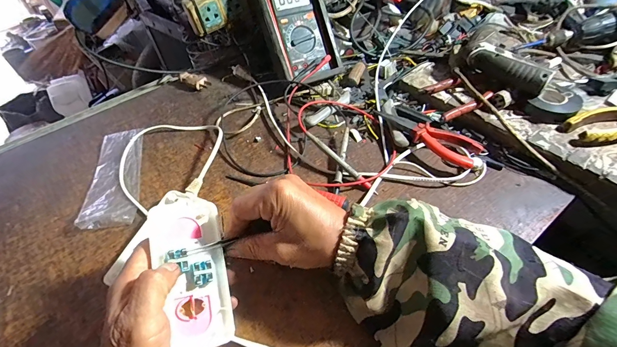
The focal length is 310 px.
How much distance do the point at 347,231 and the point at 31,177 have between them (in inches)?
18.47

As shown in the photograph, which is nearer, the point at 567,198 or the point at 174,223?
the point at 174,223

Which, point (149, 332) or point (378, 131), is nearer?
point (149, 332)

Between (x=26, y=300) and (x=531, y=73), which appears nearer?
(x=26, y=300)

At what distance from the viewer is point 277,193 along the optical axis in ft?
0.852

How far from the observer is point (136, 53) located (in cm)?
166.5

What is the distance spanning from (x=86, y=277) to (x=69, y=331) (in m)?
0.056

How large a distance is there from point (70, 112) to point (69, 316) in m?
1.690

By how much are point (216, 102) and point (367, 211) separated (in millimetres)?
371

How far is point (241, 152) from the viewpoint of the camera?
1.517 ft

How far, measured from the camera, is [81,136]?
500 millimetres

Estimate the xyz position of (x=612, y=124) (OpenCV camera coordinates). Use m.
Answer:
(0.424, -0.068, 0.432)

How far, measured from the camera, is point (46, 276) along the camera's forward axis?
348 millimetres

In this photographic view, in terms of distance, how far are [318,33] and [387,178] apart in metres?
0.289

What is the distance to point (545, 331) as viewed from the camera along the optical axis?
0.826 feet

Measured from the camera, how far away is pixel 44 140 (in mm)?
501

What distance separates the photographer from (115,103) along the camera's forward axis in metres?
0.566

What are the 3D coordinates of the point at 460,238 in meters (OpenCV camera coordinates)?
(0.127, 0.054, 0.258)

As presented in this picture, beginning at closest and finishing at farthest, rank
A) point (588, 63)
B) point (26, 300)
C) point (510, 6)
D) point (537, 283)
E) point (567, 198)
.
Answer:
point (537, 283)
point (26, 300)
point (567, 198)
point (588, 63)
point (510, 6)

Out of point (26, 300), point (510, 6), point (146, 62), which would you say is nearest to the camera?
point (26, 300)

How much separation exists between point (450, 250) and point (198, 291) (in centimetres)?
22.0

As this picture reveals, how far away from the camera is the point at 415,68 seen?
0.547 m

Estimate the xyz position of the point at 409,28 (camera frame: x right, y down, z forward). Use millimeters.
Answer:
(224, -323, 688)
